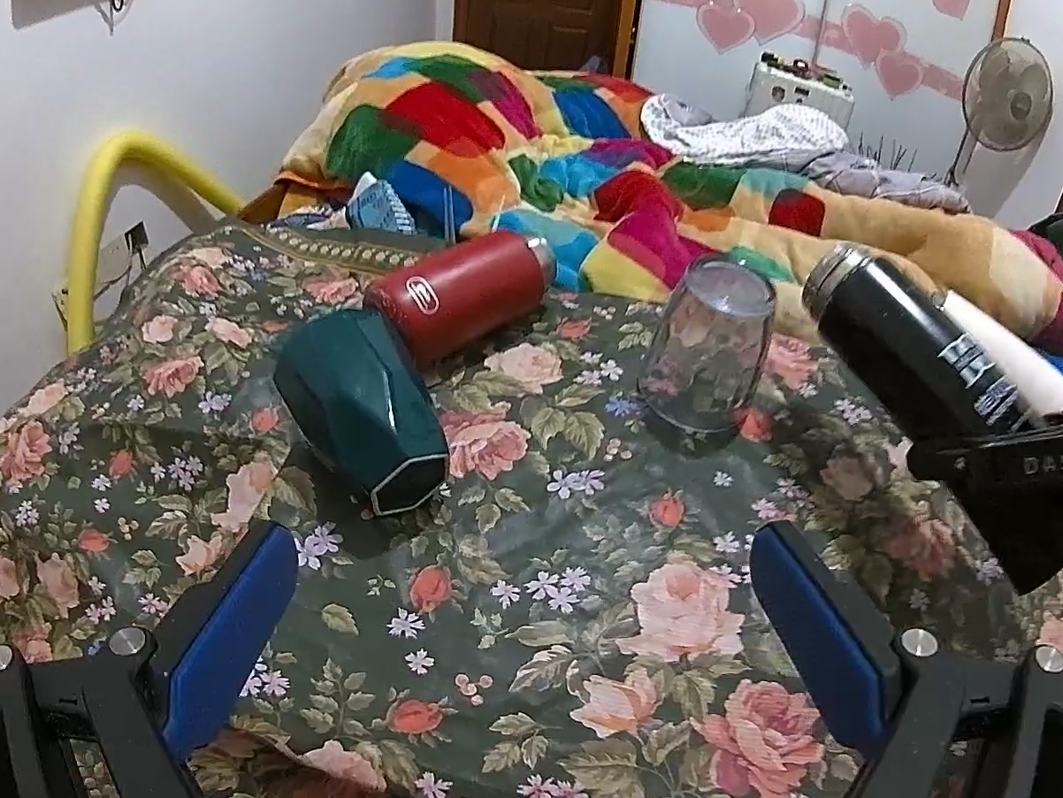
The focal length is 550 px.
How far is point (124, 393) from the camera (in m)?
0.34
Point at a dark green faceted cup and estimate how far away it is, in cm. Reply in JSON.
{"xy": [364, 413], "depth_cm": 23.7}
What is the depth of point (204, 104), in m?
1.17
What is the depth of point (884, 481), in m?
0.29
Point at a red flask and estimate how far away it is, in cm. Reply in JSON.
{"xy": [462, 298], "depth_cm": 32.2}
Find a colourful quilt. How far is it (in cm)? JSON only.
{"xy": [568, 157], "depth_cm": 85.9}
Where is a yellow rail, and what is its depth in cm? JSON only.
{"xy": [87, 212], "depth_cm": 85.6}
